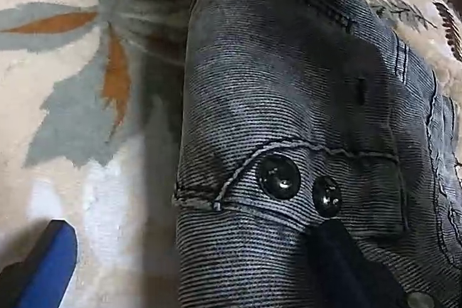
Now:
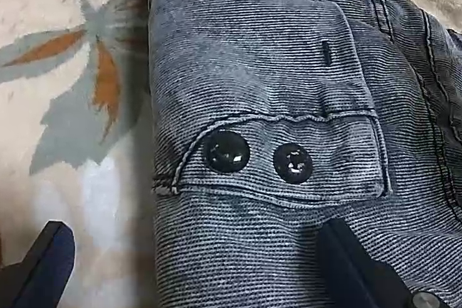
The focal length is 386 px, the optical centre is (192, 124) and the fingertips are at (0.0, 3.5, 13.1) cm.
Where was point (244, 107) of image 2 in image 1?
[295, 132]
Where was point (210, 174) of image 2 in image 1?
[263, 197]
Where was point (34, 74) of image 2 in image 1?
[36, 49]
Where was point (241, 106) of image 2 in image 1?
[293, 130]
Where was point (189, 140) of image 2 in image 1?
[242, 156]
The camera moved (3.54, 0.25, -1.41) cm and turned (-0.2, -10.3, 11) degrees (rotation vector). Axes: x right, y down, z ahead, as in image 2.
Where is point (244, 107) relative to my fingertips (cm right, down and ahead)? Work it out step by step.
Same point in image 1: (295, 132)
Lens distortion: small
Without the rotation = (295, 132) rotated by (0.2, 10.3, -11) degrees = (373, 103)
Parallax in x = 373 − 244 = 129 px
Pixels from centre = 373 − 192 = 181 px
Depth = (focal length × move right − pixels from centre × move ahead) ÷ parallax = (386 × 3.54 − 181 × (-1.41)) ÷ 129 = (1366.44 − (-255.21)) ÷ 129 = 1621.65 ÷ 129 = 12.6 cm
Right of the camera = (x − centre x) × depth ÷ focal length = (244 − 192) × 12.6 ÷ 386 = 1.7 cm
Down from the camera = (y − centre y) × depth ÷ focal length = (107 − 124) × 12.6 ÷ 386 = -0.6 cm
From the fingertips = (right, down, depth) − fingertips = (1.7, -0.6, 12.6) − (0.0, 3.5, 13.1) = (1.7, -4.1, -0.5) cm
Between the fingers? no
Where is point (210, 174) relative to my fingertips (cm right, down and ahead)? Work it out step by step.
Same point in image 1: (263, 197)
Lens distortion: small
Without the rotation = (263, 197) rotated by (0.2, 10.3, -11) degrees = (351, 177)
Parallax in x = 351 − 210 = 141 px
Pixels from centre = 351 − 192 = 159 px
Depth = (focal length × move right − pixels from centre × move ahead) ÷ parallax = (386 × 3.54 − 159 × (-1.41)) ÷ 141 = (1366.44 − (-224.19)) ÷ 141 = 1590.63 ÷ 141 = 11.3 cm
Right of the camera = (x − centre x) × depth ÷ focal length = (210 − 192) × 11.3 ÷ 386 = 0.5 cm
Down from the camera = (y − centre y) × depth ÷ focal length = (174 − 124) × 11.3 ÷ 386 = 1.5 cm
From the fingertips = (right, down, depth) − fingertips = (0.5, 1.5, 11.3) − (0.0, 3.5, 13.1) = (0.5, -2.0, -1.8) cm
Between the fingers? no
